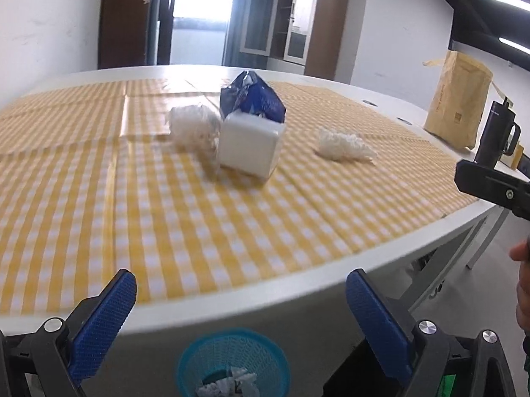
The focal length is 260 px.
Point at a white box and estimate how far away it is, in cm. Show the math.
Location: (249, 143)
Opposite edges: (219, 135), (279, 152)
Span in the image = √((279 − 219)² + (152 − 135)²) = 62 px
True span ≈ 6.5 cm
Depth = focal length × true span / span in the image = 260 × 6.5 / 62 = 27.3 cm
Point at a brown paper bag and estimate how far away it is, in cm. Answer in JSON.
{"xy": [449, 121], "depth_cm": 64.0}
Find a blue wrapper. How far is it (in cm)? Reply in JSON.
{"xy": [247, 94], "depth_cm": 28.5}
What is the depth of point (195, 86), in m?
0.66
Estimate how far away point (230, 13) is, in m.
2.75
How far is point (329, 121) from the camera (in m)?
0.54
